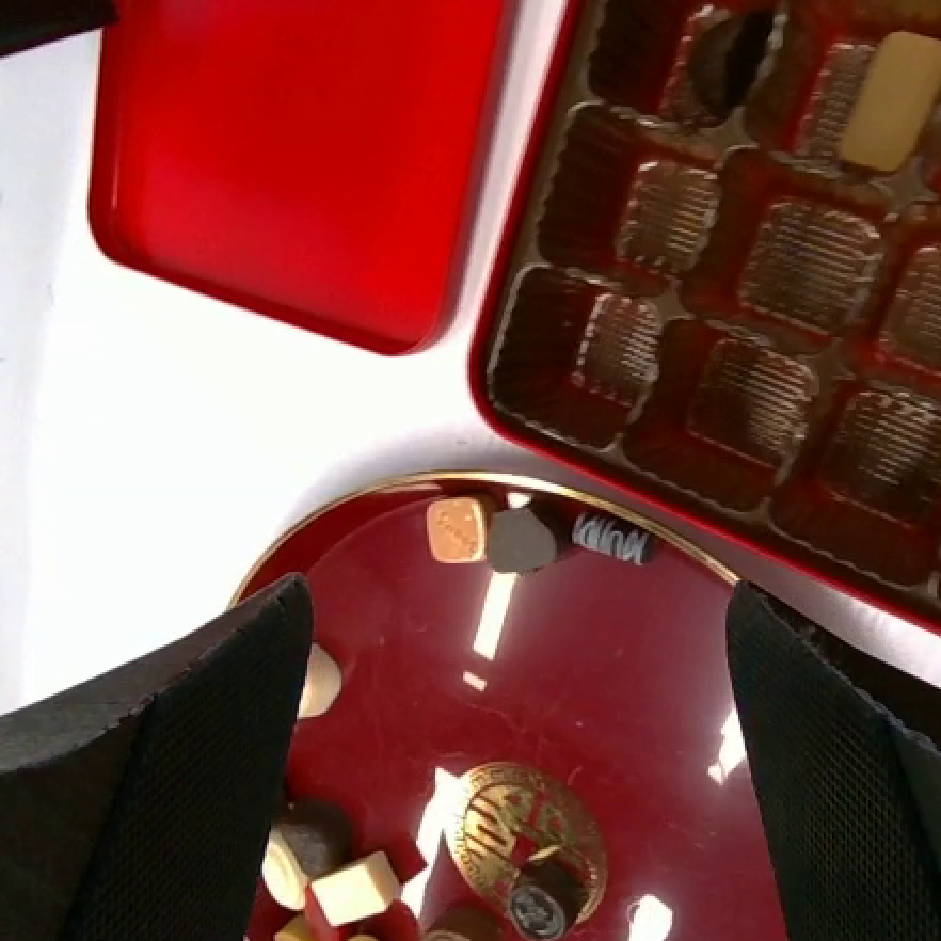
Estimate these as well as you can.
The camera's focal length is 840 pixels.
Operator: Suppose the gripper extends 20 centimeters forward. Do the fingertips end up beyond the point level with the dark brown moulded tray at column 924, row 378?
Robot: Yes
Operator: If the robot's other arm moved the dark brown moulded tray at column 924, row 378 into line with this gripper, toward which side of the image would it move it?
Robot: Left
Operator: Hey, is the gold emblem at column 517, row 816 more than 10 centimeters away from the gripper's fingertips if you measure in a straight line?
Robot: Yes
